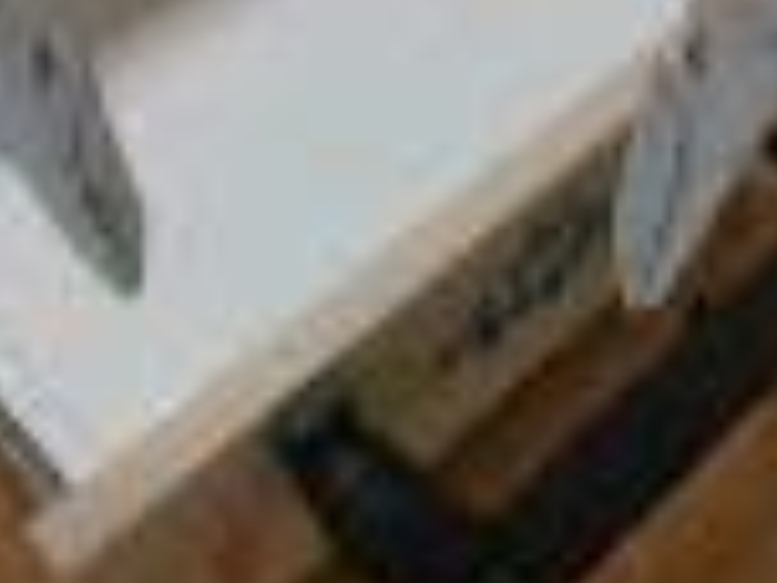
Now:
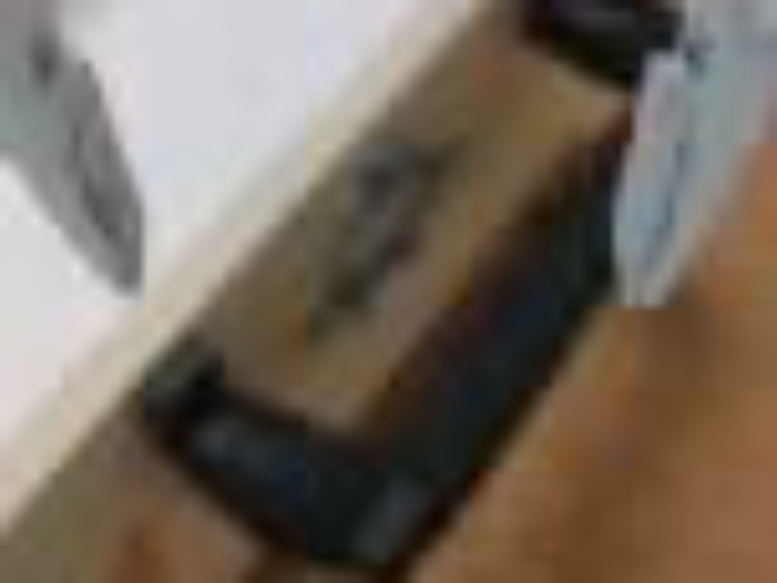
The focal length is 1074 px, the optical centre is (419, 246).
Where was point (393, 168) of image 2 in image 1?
[555, 224]
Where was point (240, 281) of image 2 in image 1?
[385, 327]
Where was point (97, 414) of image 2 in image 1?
[228, 435]
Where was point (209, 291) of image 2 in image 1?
[354, 335]
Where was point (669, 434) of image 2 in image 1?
[772, 514]
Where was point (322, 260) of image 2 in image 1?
[466, 303]
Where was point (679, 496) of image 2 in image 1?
[768, 579]
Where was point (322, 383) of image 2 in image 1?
[441, 401]
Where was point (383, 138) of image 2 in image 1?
[552, 200]
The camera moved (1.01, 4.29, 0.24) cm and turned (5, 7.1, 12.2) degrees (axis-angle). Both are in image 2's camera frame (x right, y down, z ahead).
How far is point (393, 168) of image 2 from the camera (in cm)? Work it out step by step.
In image 1: (555, 224)
Lens distortion: small
Without the rotation = (555, 224) rotated by (-5, -7.1, -12.2) degrees = (424, 303)
Disparity in y = 303 - 168 = 135 px
Pixels from centre = 303 - 246 = 57 px
Depth = (focal length × move down - pixels from centre × move ahead) / disparity = (1074 × 4.29 - 57 × 0.24) / 135 = (4607.46 - 13.68) / 135 = 4593.78 / 135 = 34.0 cm
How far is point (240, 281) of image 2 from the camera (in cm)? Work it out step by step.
In image 1: (385, 327)
Lens distortion: small
Without the rotation = (385, 327) rotated by (-5, -7.1, -12.2) degrees = (279, 443)
Disparity in y = 443 - 281 = 162 px
Pixels from centre = 443 - 246 = 197 px
Depth = (focal length × move down - pixels from centre × move ahead) / disparity = (1074 × 4.29 - 197 × 0.24) / 162 = (4607.46 - 47.28) / 162 = 4560.18 / 162 = 28.1 cm
